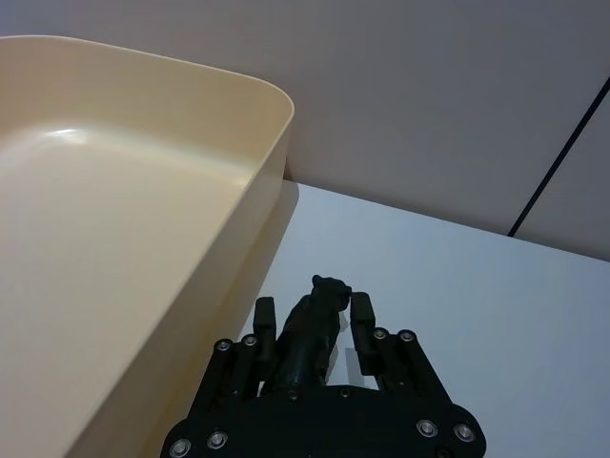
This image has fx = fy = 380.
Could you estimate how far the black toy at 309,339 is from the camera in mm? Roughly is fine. about 153 mm
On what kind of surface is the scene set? A plain white flat surface.
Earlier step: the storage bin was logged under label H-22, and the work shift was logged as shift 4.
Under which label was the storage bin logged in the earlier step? The storage bin was logged under label H-22.
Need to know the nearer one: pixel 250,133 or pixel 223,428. pixel 223,428
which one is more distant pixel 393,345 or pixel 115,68 pixel 115,68
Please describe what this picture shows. A black two-fingered gripper is positioned around a dark animal-shaped figure on a white surface, beside a large cream-coloured container.
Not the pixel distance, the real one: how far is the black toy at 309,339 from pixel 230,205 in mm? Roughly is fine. about 168 mm
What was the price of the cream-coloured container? The photo cannot show that.
